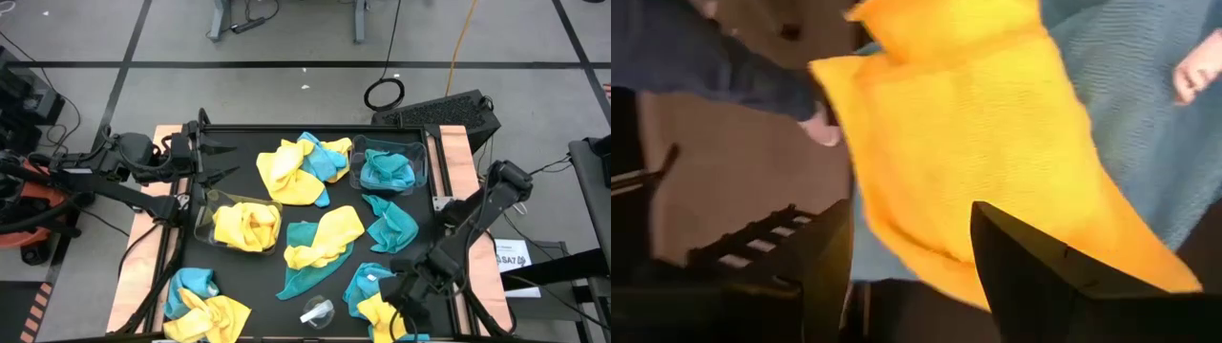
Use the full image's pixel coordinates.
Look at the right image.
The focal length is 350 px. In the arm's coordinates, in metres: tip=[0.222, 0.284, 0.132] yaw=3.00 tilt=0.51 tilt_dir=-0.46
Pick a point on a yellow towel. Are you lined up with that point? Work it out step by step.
Yellow towel: pixel (988, 141)
Spot straight below the gripper: (958, 176)
Offset right in the image ≈ 0.011 m
Offset up in the image ≈ 0.016 m
Image right, in the arm's axes = (cos(yaw), sin(yaw)) = (cos(3.00), sin(3.00)) = (-0.990, 0.141)
Image up, in the arm's axes = (-sin(yaw), cos(yaw)) = (-0.141, -0.990)
Move = offset right · image right + offset up · image up = 0.011 · (-0.990, 0.141) + 0.016 · (-0.141, -0.990) = (-0.013, -0.014) m
New position = tip + move = (0.222, 0.284) + (-0.013, -0.014) = (0.209, 0.270) m
Length of the move = √((-0.013)² + (-0.014)²) = 0.019 m
Lined up (within 0.02 m)? 0.019 < 0.02, so yes
